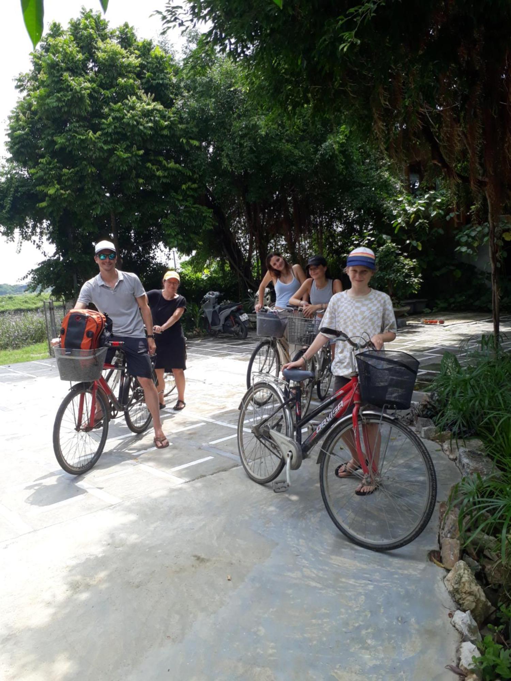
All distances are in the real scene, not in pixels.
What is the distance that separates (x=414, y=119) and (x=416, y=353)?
14.6 feet

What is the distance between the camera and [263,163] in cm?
1361

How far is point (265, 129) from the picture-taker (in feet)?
40.3

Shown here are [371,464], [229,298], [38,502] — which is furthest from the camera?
[229,298]

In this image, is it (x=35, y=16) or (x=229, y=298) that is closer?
(x=35, y=16)

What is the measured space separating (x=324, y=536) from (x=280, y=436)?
2.37 ft

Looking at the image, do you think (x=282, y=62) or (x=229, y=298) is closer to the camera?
(x=282, y=62)

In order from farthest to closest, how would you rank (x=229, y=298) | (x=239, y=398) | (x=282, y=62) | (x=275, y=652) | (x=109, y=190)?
(x=229, y=298), (x=109, y=190), (x=239, y=398), (x=282, y=62), (x=275, y=652)

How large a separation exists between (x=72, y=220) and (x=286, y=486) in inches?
445

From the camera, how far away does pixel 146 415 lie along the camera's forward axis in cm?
574

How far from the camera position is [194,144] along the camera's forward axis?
1352cm

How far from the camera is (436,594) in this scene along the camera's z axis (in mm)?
2811

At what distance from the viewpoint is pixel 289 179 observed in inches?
578

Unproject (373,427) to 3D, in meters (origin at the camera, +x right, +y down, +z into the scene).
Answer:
(0.69, 0.51, 3.42)

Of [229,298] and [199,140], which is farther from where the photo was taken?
[229,298]

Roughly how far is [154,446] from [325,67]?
371cm

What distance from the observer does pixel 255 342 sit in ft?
40.9

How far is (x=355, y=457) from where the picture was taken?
3.76 meters

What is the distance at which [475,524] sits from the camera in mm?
3113

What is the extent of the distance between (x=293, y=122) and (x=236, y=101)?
6993mm

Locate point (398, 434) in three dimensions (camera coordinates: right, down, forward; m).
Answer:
(0.81, 0.54, 3.33)

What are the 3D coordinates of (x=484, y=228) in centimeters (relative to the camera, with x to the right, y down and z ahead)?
(269, -131, 689)

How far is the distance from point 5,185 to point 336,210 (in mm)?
8448
